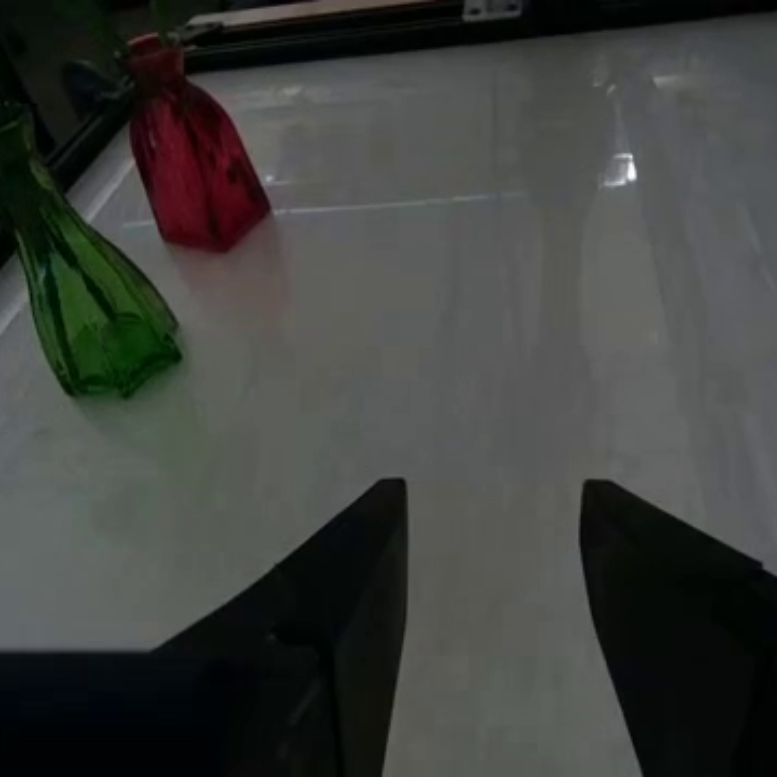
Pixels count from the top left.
How far does the arm still need to advance before the fingertips are even with the red vase at <206, 193>? No need to be exact. Use a full sentence. Depth-wise, along the approach, the red vase at <206, 193> lies in front of the fingers by 31 centimeters.
So is the red vase at <206, 193> left of the fingers, or right of them? Use a full sentence. With the gripper as reference, the red vase at <206, 193> sits to the left.
Quick one: is the green vase at <104, 320> leftward of the tool tip? Return a boolean. True
how far till the fingertips are even with the green vase at <104, 320>
No need to be exact. Use a full sentence. Along where the gripper points, the separation between its tips and the green vase at <104, 320> is 20 centimeters.
